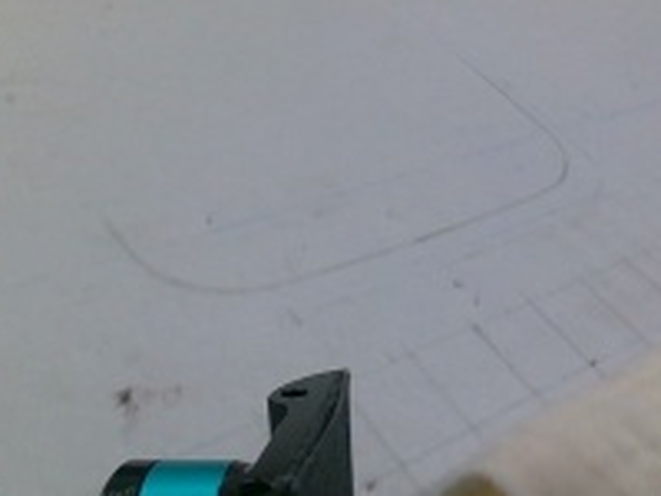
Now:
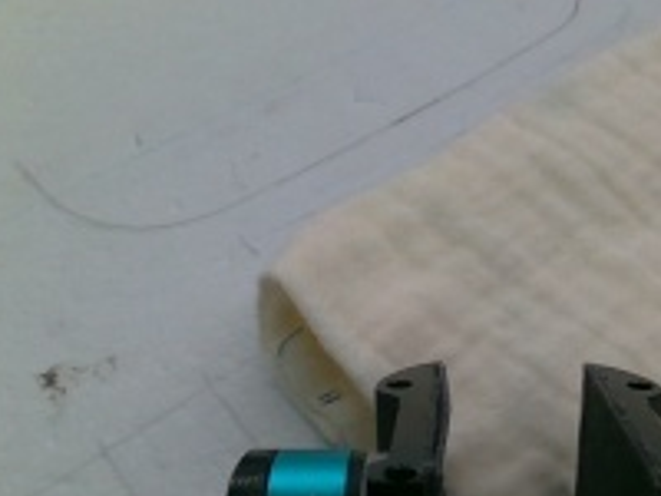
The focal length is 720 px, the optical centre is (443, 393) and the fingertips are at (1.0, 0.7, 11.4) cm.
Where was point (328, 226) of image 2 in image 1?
[361, 310]
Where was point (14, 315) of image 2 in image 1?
[97, 342]
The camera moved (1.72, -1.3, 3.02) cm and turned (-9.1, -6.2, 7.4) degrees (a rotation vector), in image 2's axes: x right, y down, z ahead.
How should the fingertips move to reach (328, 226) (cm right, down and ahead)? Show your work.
In image 1: (361, 310)
Lens distortion: small
Without the rotation = (361, 310) rotated by (9.1, 6.2, -7.4) degrees = (420, 199)
Parallax in x = 420 - 328 = 92 px
Pixels from centre = 420 - 443 = -23 px
Depth = (focal length · move right - pixels from centre · move ahead) / parallax = (720 · 1.72 - (-23) · 3.02) / 92 = (1238.4 - (-69.46)) / 92 = 1307.86 / 92 = 14.2 cm
Right of the camera = (x - centre x) · depth / focal length = (328 - 443) · 14.2 / 720 = -2.3 cm
Down from the camera = (y - centre y) · depth / focal length = (226 - 393) · 14.2 / 720 = -3.3 cm
Offset = (right, down, depth) - fingertips = (-2.3, -3.3, 14.2) - (1.0, 0.7, 11.4) = (-3.3, -4.0, 2.8) cm
If I closed now, would that point be between the fingertips? no
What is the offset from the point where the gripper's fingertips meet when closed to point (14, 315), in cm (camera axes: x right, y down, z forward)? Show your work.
In image 1: (97, 342)
Lens distortion: small
Without the rotation = (97, 342) rotated by (9.1, 6.2, -7.4) degrees = (172, 269)
Parallax in x = 172 - 14 = 158 px
Pixels from centre = 172 - 443 = -271 px
Depth = (focal length · move right - pixels from centre · move ahead) / parallax = (720 · 1.72 - (-271) · 3.02) / 158 = (1238.4 - (-818.42)) / 158 = 2056.82 / 158 = 13.0 cm
Right of the camera = (x - centre x) · depth / focal length = (14 - 443) · 13.0 / 720 = -7.7 cm
Down from the camera = (y - centre y) · depth / focal length = (315 - 393) · 13.0 / 720 = -1.4 cm
Offset = (right, down, depth) - fingertips = (-7.7, -1.4, 13.0) - (1.0, 0.7, 11.4) = (-8.7, -2.1, 1.6) cm
If I closed now, would that point be between the fingertips? no
